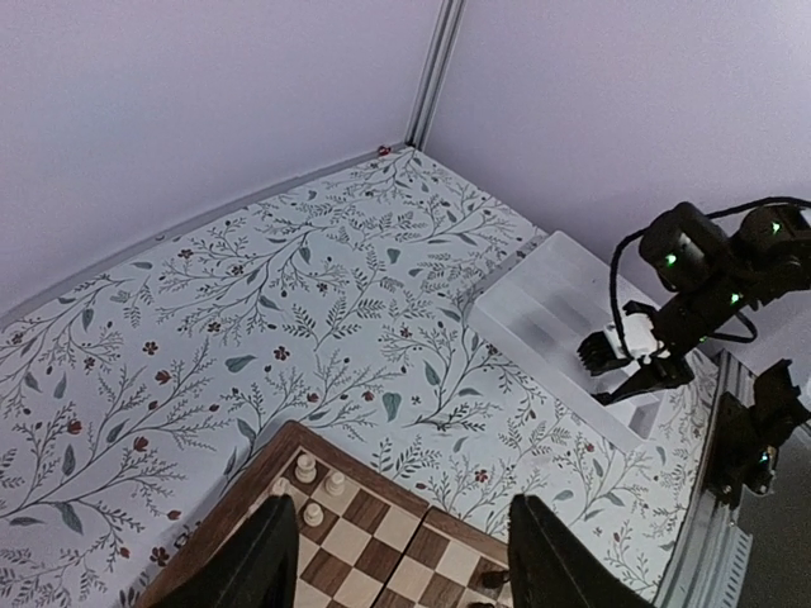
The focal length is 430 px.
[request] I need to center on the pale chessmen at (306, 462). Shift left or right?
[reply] Left!
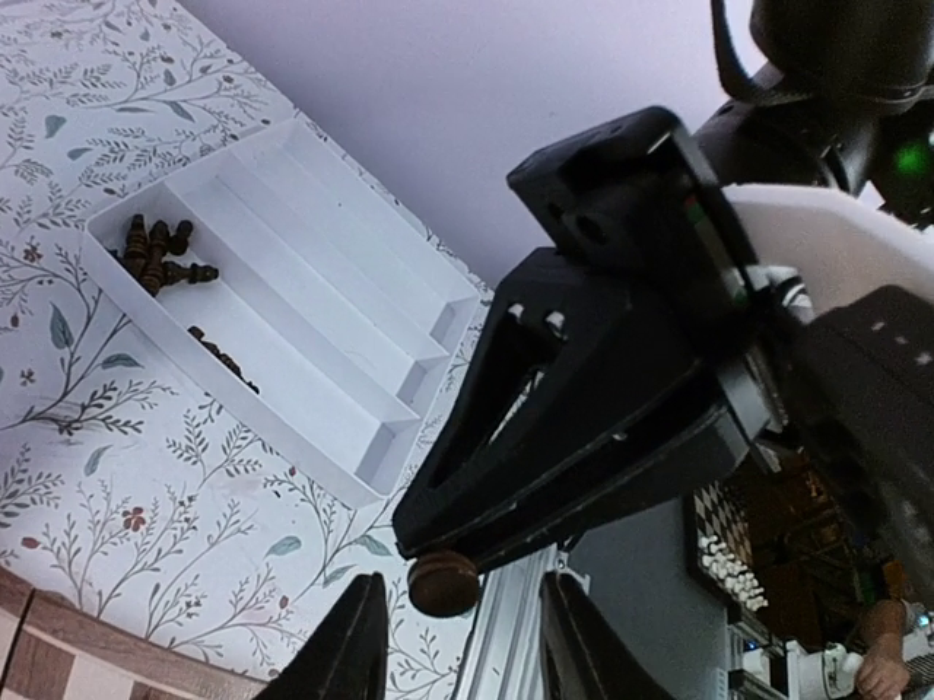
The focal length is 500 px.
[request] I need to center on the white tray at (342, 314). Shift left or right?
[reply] Left!
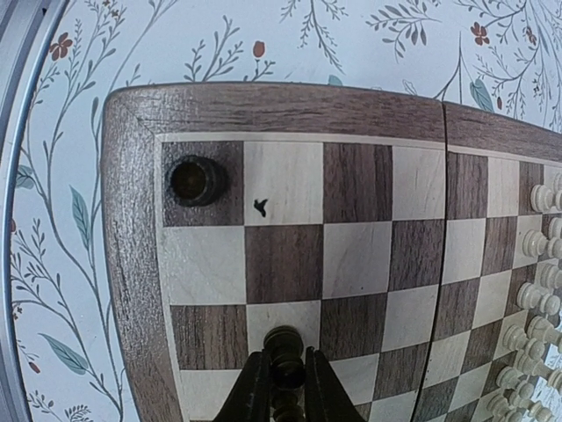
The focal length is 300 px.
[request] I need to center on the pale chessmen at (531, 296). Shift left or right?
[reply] Right!
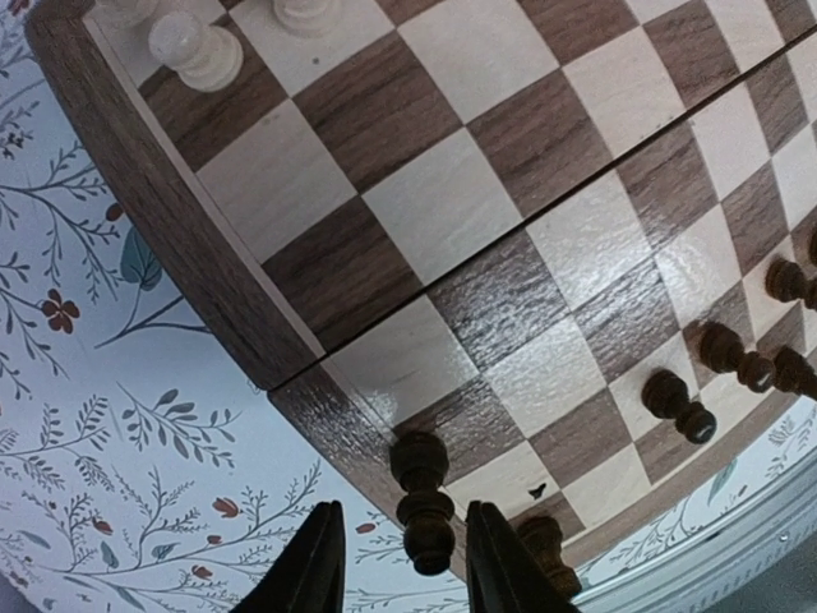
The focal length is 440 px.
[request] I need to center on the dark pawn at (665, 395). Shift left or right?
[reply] Right!
